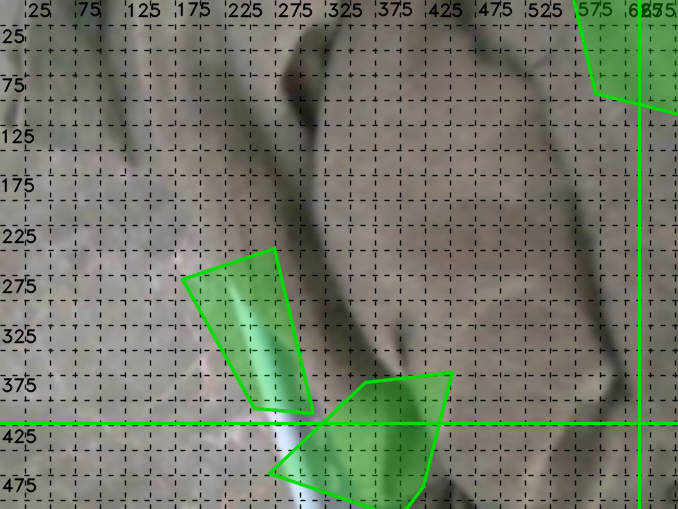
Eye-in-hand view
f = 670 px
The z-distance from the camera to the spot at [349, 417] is 16.9 cm.
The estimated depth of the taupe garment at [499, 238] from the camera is 15.7 cm.
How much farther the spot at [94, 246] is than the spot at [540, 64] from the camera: 12.9 cm.
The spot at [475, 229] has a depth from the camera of 15.6 cm.
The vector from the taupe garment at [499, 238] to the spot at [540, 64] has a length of 4.6 cm.
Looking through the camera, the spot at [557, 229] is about 16.2 cm away.
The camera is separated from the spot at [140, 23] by 15.5 cm.
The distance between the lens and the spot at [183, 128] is 15.8 cm.
